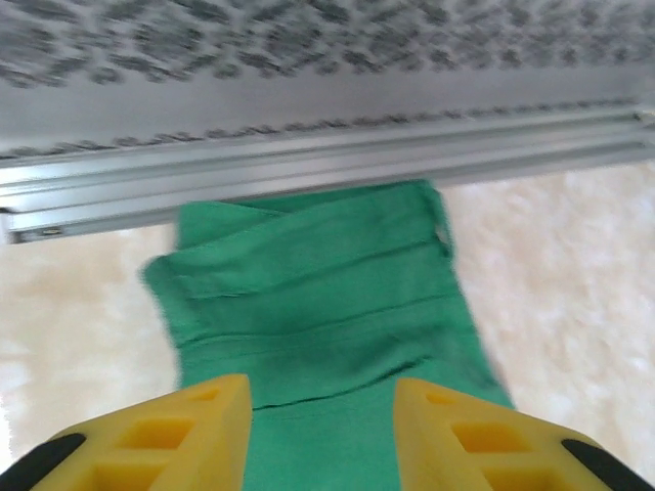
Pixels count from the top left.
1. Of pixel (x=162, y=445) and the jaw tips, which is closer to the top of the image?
The jaw tips.
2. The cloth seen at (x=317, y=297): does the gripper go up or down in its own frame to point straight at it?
Down.
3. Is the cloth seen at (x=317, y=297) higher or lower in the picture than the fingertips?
Higher.
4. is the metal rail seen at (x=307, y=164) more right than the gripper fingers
No.
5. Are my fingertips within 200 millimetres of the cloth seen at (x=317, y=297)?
Yes.
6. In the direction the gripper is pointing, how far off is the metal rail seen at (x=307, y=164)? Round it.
0.22 metres.
